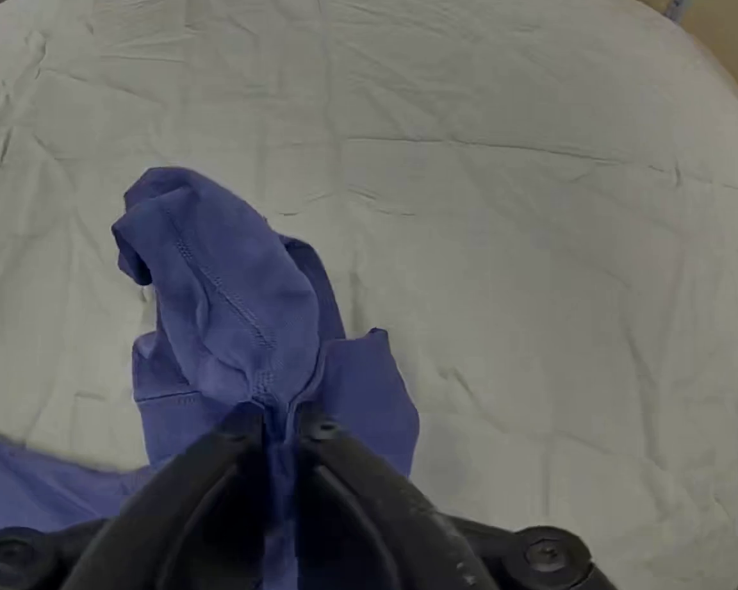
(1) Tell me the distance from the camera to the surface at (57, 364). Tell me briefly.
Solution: About 13.0 cm.
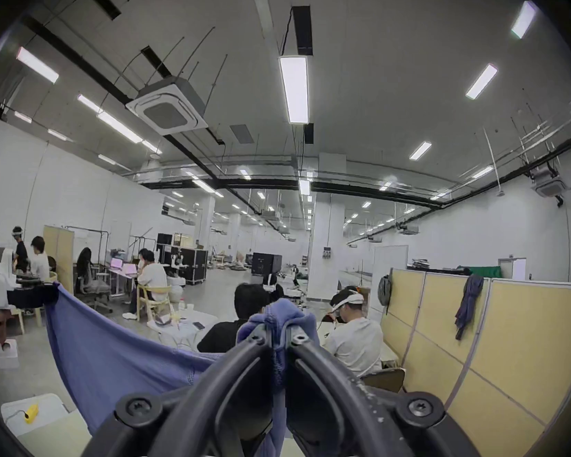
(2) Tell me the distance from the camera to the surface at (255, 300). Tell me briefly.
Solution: About 109.8 cm.
